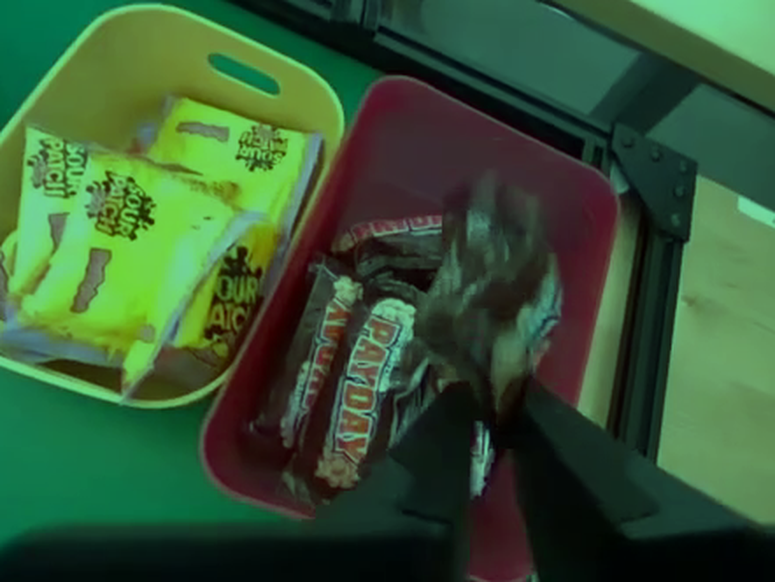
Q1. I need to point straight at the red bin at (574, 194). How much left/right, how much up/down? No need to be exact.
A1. right 6 cm; up 1 cm

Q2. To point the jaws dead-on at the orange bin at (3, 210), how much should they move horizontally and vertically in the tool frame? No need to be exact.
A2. left 17 cm; up 2 cm

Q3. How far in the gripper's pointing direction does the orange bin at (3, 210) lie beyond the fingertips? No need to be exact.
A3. 10 cm

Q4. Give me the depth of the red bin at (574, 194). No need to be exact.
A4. 28 cm

